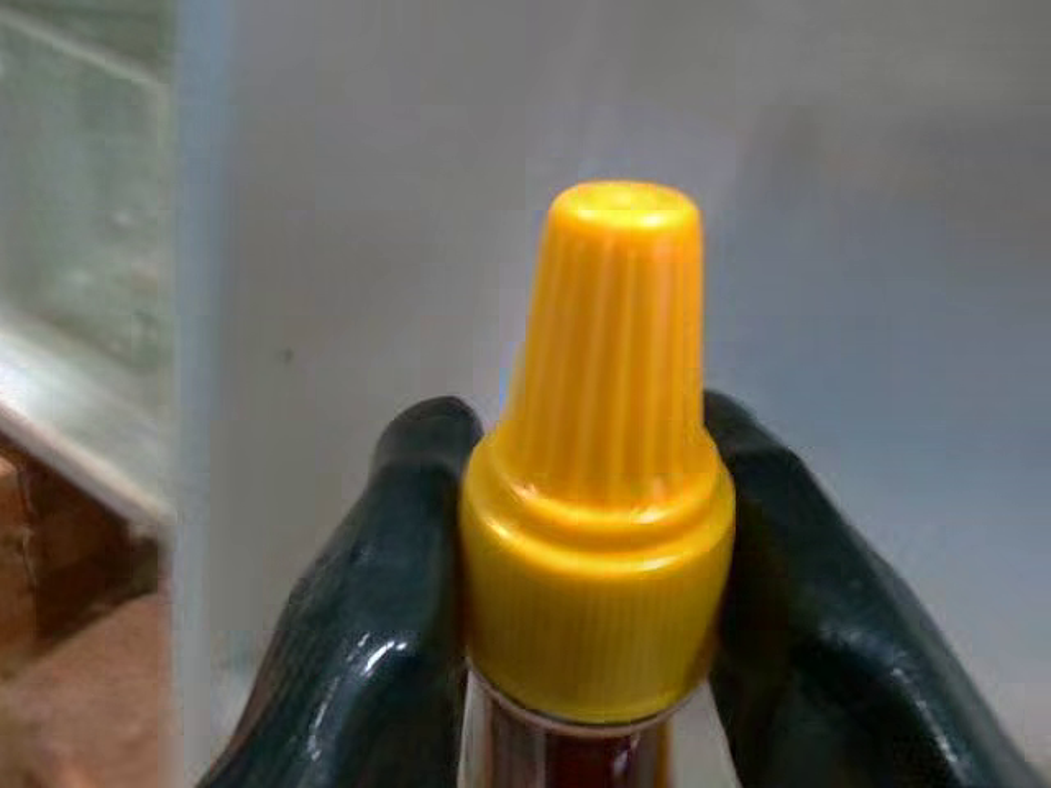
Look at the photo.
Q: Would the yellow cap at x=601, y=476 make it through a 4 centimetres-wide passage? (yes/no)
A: yes
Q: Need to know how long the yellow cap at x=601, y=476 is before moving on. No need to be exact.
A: 5 centimetres
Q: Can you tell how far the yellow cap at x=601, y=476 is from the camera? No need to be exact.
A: 6 centimetres
